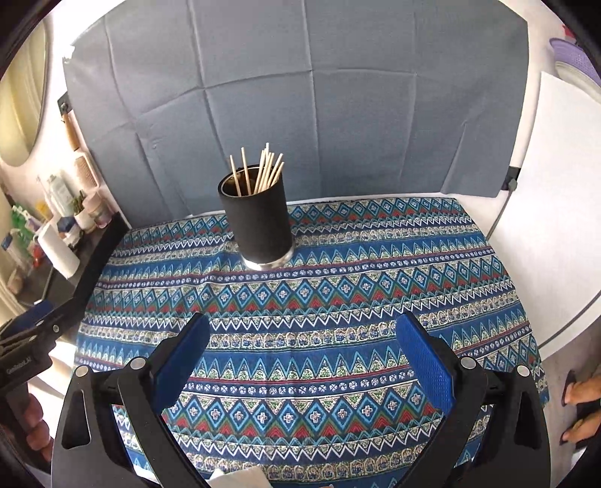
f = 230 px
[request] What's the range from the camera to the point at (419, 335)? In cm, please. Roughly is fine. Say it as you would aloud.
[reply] Nine centimetres
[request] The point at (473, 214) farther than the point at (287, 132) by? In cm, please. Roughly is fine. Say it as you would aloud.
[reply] Sixteen centimetres
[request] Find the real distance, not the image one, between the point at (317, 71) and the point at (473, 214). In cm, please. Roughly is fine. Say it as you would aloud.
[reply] Sixty-three centimetres
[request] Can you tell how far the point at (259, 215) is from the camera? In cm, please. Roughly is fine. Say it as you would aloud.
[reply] Thirty-six centimetres
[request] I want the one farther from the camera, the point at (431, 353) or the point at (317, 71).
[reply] The point at (317, 71)
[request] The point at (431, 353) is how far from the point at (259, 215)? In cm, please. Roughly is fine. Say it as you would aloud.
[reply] Thirty-two centimetres
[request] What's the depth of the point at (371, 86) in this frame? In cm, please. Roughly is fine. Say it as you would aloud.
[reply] Thirty-five centimetres
